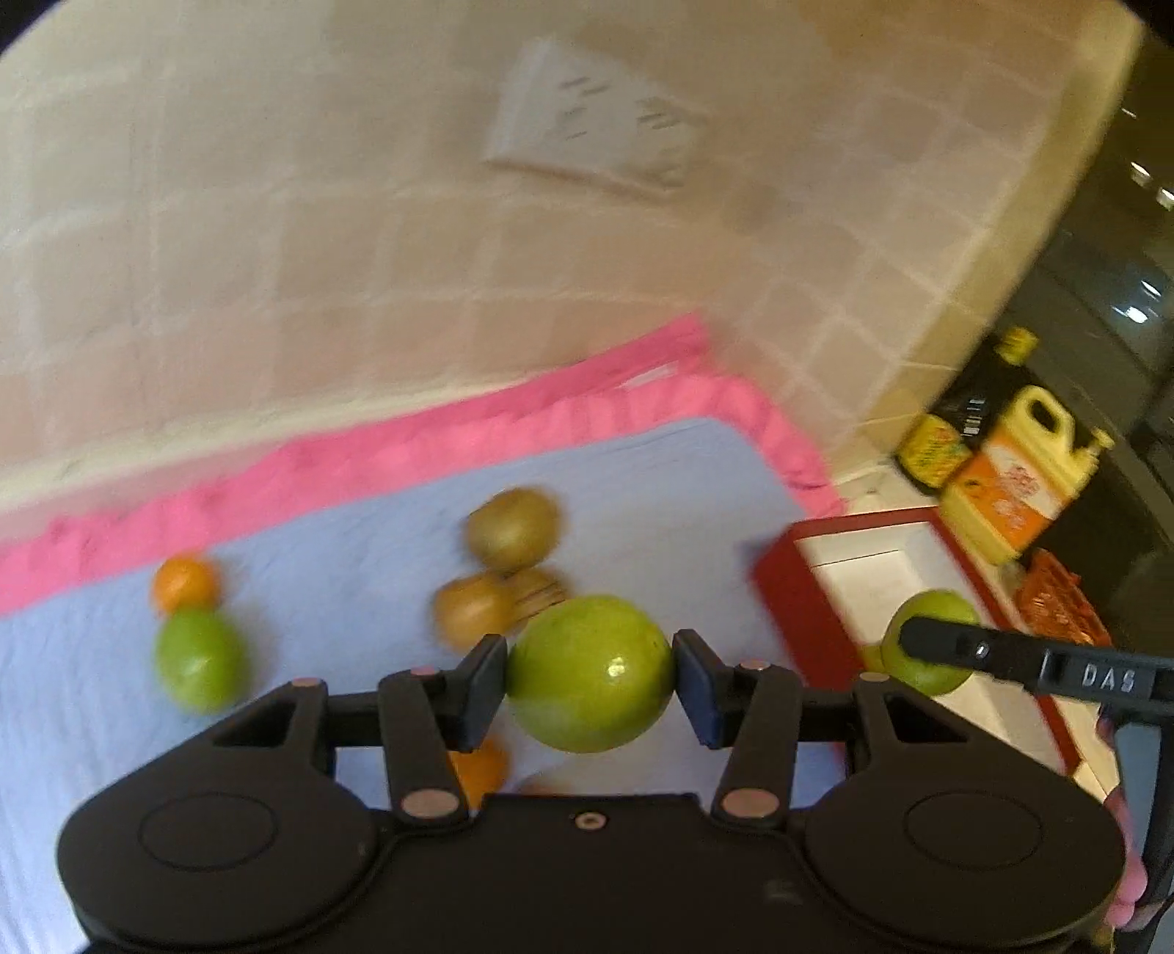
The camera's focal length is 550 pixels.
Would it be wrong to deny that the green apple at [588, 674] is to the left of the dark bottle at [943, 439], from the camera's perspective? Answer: yes
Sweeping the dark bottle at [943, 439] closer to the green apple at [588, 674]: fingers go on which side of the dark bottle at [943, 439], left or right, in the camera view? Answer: right
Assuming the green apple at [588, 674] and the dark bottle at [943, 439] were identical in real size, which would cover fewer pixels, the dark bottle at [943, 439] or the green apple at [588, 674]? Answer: the dark bottle
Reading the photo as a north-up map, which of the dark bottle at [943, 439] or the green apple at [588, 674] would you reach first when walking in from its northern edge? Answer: the dark bottle
